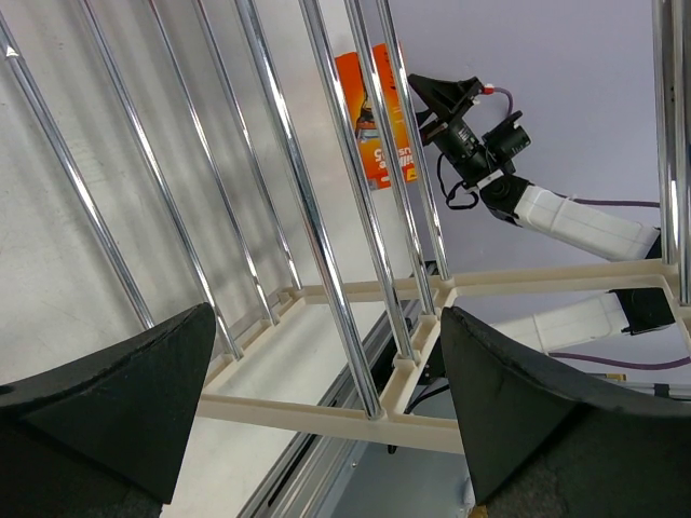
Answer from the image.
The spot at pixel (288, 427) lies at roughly 0.266 metres from the camera.
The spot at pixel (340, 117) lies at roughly 0.233 metres from the camera.
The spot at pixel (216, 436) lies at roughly 0.376 metres from the camera.
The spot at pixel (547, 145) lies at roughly 0.757 metres from the camera.
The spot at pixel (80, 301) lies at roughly 0.285 metres from the camera.
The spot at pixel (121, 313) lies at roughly 0.310 metres from the camera.
